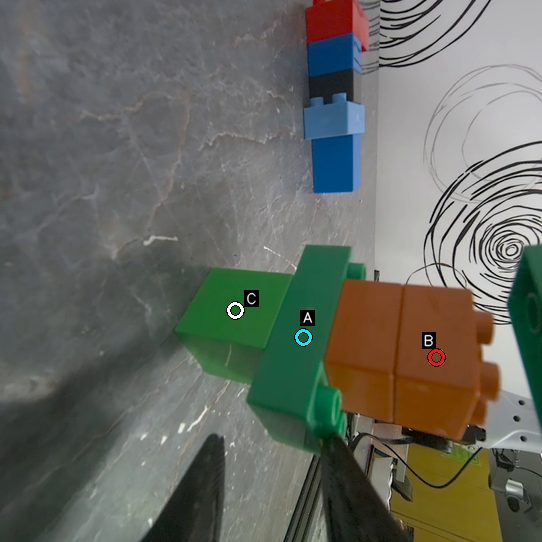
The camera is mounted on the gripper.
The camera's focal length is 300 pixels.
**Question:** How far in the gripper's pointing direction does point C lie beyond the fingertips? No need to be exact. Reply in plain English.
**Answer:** 3 cm or so.

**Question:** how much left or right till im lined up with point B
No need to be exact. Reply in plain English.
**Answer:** Looks like 4 cm right.

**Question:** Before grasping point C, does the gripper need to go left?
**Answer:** yep

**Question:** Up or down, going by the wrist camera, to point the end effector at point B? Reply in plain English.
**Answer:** It's up.

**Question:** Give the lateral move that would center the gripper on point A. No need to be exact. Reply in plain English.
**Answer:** 1 cm right, approximately.

